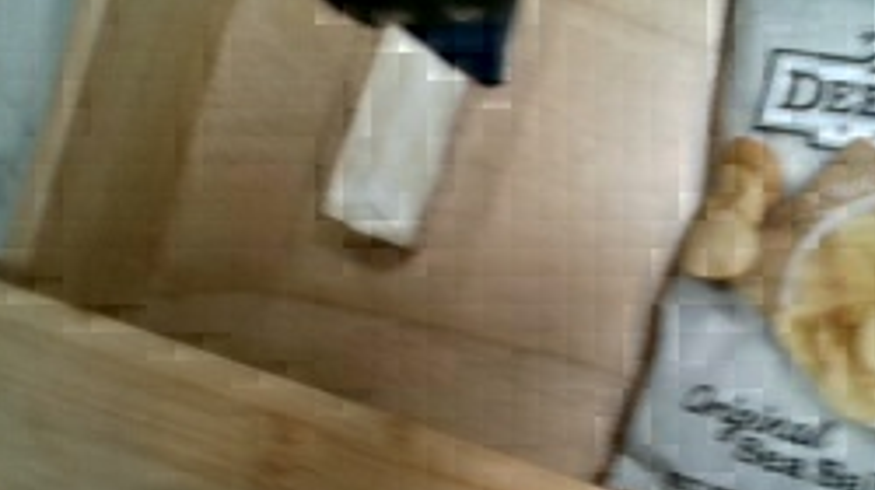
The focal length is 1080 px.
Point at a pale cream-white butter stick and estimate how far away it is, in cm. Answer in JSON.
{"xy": [393, 152], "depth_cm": 34.0}
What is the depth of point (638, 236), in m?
0.37
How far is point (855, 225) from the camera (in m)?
0.32
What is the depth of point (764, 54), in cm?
33.7
